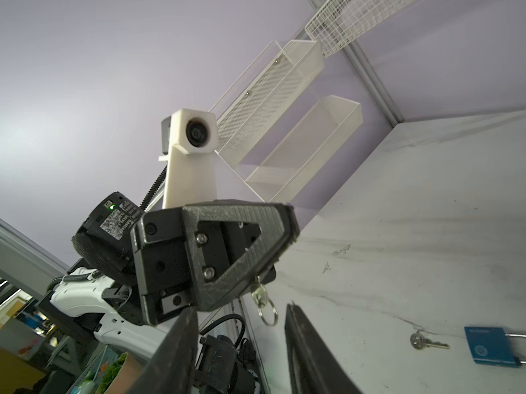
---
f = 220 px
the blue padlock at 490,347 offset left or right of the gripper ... Right 11.5 inches
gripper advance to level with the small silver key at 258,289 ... 1.2 inches
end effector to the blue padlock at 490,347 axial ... 3.4 inches
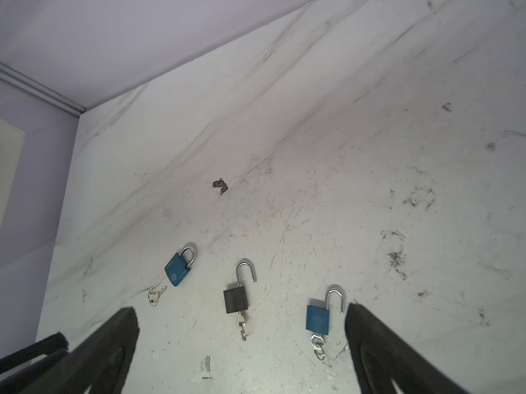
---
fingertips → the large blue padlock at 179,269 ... 11.4 inches
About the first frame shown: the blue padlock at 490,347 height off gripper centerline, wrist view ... Down 7.0 inches
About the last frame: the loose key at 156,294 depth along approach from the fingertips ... 8.2 inches
